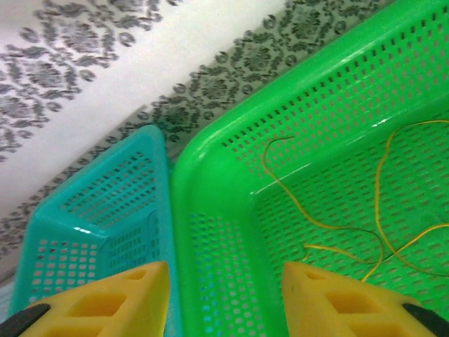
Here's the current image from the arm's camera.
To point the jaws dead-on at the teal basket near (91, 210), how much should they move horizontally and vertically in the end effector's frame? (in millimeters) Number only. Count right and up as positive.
-190, -150
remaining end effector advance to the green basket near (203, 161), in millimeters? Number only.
176
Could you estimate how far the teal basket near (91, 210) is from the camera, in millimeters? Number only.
394
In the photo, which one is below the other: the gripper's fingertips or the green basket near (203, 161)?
The gripper's fingertips
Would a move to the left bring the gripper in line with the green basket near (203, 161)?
Yes
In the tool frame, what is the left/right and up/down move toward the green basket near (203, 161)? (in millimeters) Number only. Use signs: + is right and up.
-20, -36
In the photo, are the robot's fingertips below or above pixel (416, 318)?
Above
